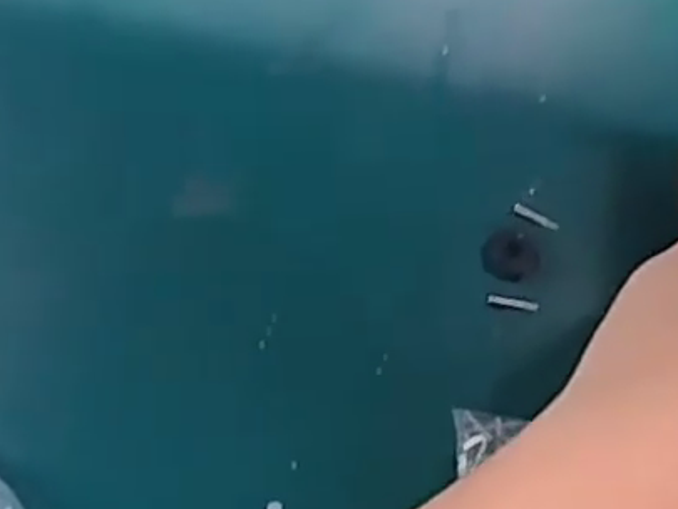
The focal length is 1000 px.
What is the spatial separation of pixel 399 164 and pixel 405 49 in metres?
0.056

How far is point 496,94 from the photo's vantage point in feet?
1.377

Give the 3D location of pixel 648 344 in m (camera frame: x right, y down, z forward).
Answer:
(0.082, 0.023, 0.265)

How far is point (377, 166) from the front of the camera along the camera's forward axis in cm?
40.5

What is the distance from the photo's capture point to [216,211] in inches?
15.71

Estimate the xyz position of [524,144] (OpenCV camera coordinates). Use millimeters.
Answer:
(77, -46, 408)

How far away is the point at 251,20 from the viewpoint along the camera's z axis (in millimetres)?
425

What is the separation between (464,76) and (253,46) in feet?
0.300

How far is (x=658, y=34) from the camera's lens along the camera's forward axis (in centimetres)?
42.1

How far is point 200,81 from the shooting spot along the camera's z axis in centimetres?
41.6

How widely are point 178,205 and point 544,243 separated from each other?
145mm

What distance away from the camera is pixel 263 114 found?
16.27 inches

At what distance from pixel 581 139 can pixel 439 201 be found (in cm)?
6.6

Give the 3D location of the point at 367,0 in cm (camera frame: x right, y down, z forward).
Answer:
(1.3, -11.2, 43.0)

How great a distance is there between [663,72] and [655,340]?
187 mm

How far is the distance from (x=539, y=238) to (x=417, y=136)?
66 millimetres

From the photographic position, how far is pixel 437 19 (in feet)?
1.410

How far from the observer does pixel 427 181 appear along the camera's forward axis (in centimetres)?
40.3
